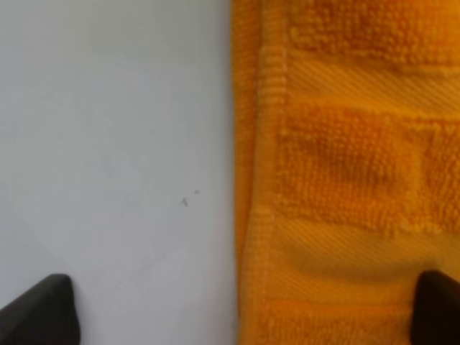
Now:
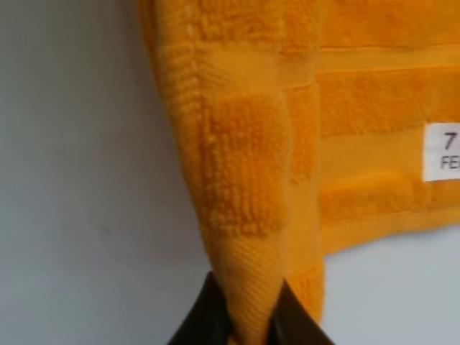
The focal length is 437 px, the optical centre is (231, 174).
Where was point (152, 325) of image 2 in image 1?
out of view
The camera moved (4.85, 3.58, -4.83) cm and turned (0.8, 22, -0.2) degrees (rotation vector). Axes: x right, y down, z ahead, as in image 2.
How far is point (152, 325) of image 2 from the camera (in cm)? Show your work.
Match in image 1: out of view, so can't triangulate
Depth ≈ 21.9 cm
